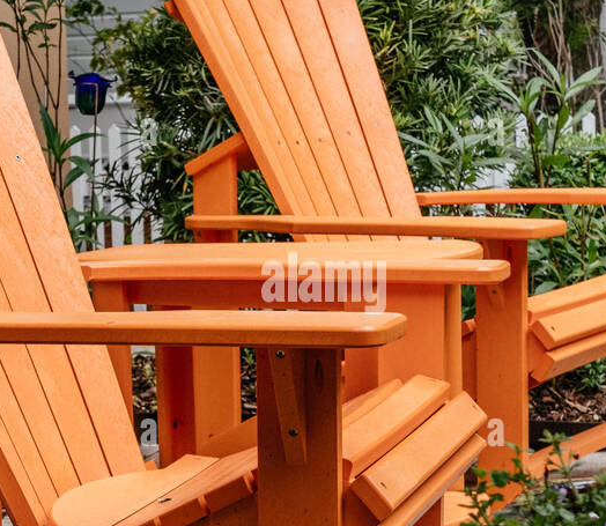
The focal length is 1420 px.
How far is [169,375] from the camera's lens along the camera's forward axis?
3.11m

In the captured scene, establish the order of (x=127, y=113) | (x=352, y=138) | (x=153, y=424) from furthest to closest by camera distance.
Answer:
(x=127, y=113)
(x=153, y=424)
(x=352, y=138)

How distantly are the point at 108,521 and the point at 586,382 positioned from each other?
3282mm

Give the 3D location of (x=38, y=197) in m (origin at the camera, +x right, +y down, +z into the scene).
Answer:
(-0.56, -0.14, 3.01)

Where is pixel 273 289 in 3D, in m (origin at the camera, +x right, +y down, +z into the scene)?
(-0.06, 0.05, 2.78)

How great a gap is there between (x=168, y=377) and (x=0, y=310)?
52 cm

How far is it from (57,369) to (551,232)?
125 cm

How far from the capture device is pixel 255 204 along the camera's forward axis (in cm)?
553

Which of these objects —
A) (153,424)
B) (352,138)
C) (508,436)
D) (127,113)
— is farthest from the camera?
(127,113)

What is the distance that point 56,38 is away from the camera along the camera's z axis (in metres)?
7.55

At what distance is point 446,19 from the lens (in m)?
5.46

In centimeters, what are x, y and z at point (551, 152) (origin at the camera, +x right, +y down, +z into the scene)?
(96, -43, 550)

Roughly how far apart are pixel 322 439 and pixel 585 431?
2.06 meters

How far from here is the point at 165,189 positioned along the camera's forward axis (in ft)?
18.9

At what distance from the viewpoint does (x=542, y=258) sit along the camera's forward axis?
17.7 ft

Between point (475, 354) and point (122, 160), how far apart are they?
10.1 ft

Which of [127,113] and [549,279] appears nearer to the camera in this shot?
[549,279]

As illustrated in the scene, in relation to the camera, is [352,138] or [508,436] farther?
[352,138]

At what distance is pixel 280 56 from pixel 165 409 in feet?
4.26

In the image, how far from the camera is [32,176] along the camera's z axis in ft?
9.97

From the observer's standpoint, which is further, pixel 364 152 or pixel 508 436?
pixel 364 152

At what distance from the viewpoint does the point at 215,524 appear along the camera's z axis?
2.25 m

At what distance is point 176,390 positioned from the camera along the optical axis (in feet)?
10.2
